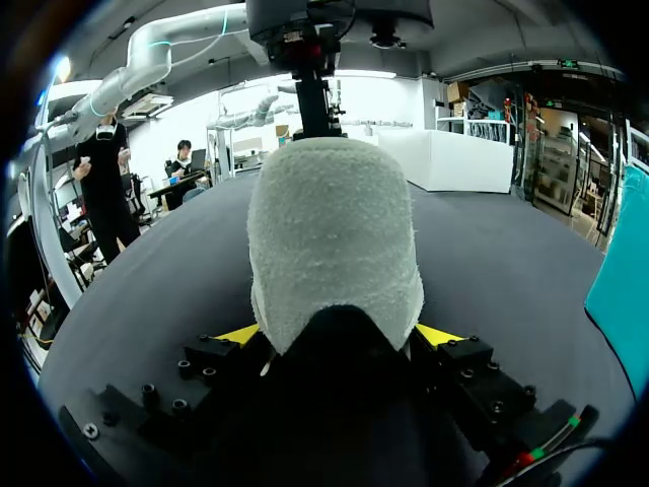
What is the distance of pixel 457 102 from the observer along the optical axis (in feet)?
10.674

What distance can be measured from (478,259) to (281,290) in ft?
0.707

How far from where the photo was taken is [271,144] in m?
3.899

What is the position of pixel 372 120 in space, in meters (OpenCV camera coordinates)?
(0.633, -2.481, 3.518)

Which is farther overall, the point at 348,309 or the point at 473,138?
the point at 473,138

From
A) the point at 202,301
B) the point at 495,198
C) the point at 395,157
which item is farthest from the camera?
the point at 395,157

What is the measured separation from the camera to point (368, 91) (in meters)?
3.723

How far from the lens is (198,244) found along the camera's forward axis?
267 mm

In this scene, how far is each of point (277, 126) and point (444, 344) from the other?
427.5cm

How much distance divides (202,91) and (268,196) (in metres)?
5.638

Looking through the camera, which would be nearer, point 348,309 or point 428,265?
point 348,309

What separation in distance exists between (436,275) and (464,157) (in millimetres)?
383

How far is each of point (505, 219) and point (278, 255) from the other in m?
0.396

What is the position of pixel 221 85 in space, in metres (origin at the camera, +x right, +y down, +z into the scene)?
(-2.637, -3.660, 3.144)

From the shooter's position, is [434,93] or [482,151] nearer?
[482,151]

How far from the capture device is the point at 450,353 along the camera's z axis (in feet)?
0.218

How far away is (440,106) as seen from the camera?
3.717 m

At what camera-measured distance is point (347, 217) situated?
0.218 ft

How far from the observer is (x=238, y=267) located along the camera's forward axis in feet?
0.686

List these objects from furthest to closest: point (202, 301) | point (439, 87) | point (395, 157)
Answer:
1. point (439, 87)
2. point (395, 157)
3. point (202, 301)

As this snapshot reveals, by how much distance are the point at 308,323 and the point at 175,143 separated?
5.835m

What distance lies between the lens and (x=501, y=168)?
424 mm

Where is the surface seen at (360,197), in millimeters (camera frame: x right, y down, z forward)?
(7, -17, 66)
